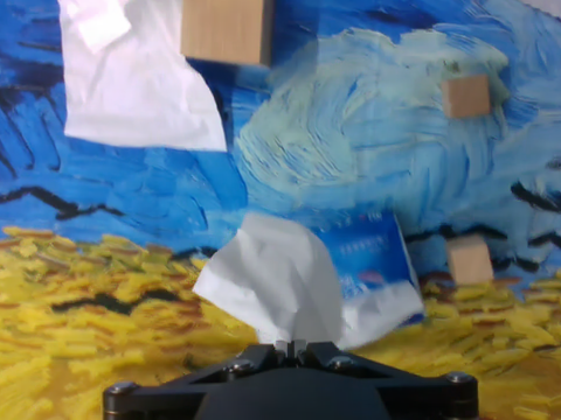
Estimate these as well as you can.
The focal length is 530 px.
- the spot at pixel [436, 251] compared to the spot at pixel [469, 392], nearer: The spot at pixel [469, 392].
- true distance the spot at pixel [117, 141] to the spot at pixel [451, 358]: 354mm.
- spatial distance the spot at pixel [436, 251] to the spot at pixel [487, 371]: 123mm.
